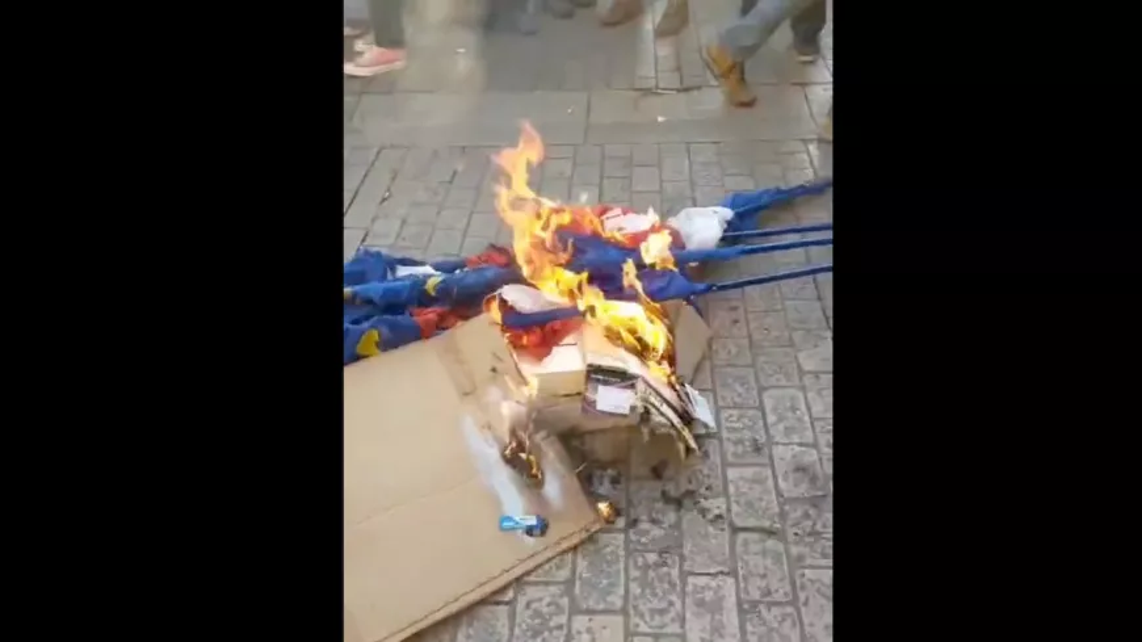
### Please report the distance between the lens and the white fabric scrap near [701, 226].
~15.8 ft

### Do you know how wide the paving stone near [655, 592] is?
~0.4 ft

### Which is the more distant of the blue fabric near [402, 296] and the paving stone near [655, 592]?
the blue fabric

